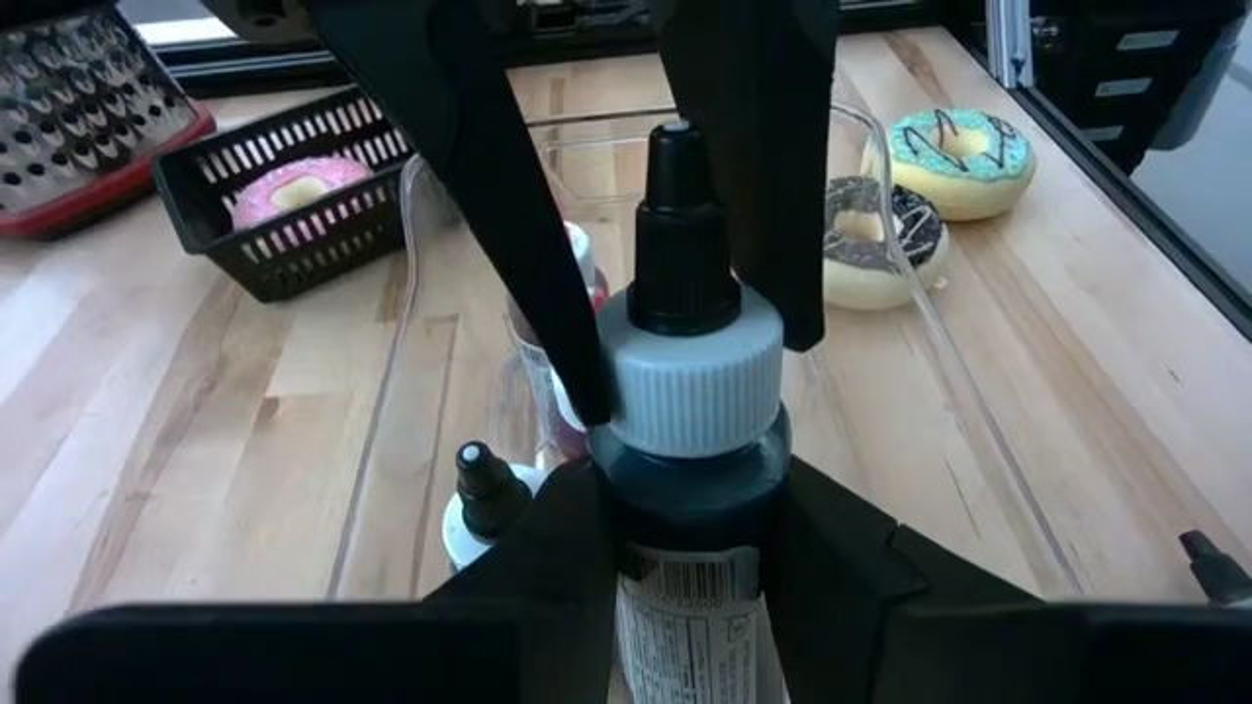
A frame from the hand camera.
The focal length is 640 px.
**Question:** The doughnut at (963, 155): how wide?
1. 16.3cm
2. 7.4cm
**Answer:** 2. 7.4cm

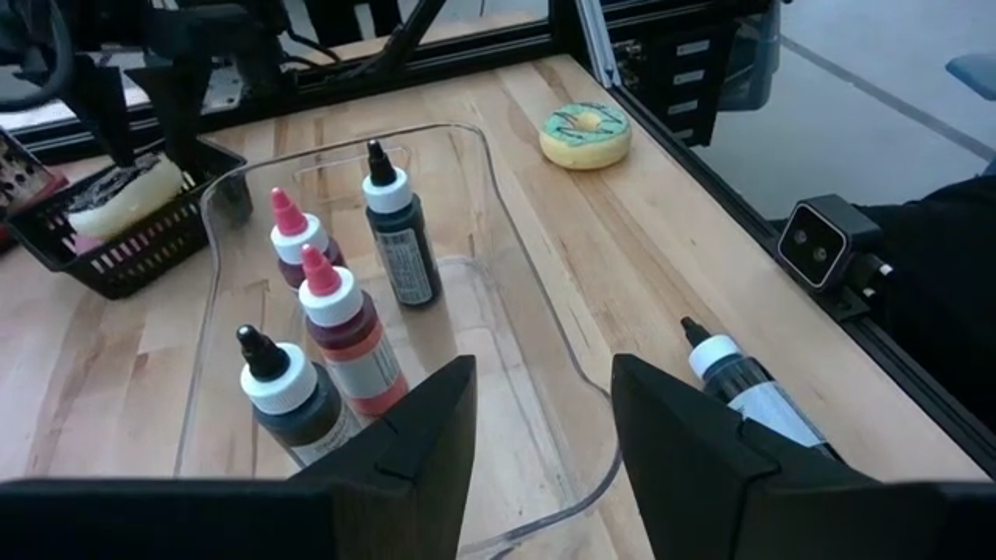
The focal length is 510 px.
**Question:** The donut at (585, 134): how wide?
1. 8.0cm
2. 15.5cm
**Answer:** 1. 8.0cm

